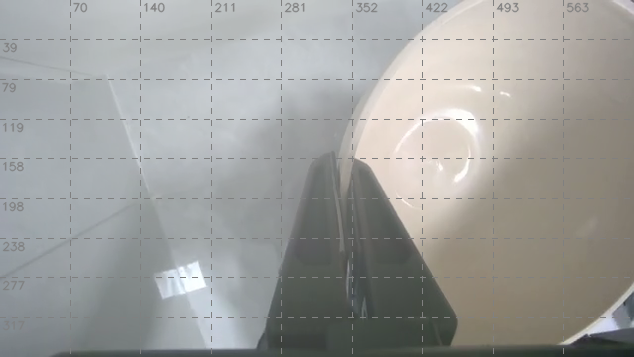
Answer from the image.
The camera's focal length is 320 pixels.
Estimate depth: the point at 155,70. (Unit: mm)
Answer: Approx. 550 millimeters.
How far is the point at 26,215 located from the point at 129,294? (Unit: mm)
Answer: Approx. 201 millimeters.
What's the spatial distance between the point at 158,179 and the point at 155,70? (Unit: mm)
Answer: Approx. 193 millimeters.
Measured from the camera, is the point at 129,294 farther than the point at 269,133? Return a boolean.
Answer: False
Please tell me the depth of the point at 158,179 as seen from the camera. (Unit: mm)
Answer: Approx. 597 millimeters.
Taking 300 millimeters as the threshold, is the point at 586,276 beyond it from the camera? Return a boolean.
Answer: False
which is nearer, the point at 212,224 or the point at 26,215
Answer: The point at 26,215.
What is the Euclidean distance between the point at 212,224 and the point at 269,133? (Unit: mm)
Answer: Approx. 213 millimeters.
